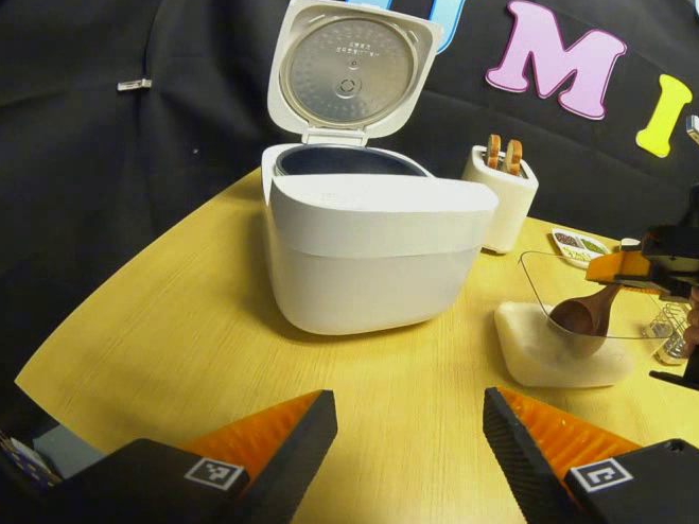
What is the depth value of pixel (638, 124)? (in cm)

About 57.8 cm

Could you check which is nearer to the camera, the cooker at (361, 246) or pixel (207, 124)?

The cooker at (361, 246)

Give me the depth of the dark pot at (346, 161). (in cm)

About 48.1 cm

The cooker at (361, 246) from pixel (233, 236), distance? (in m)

About 0.310 m

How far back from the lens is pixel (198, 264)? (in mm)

About 446 mm

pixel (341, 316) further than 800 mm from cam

No

